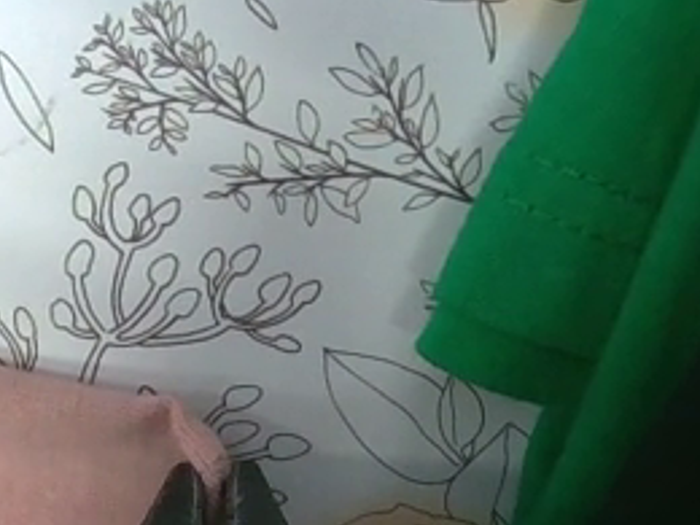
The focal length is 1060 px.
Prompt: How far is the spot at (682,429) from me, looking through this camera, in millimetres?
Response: about 99 mm

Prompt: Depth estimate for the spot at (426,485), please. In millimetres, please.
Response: about 151 mm

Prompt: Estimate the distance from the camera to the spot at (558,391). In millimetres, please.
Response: about 134 mm

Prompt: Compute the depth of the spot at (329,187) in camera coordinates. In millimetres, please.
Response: about 139 mm

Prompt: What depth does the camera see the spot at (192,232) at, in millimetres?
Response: about 140 mm

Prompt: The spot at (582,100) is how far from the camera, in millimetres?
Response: about 128 mm

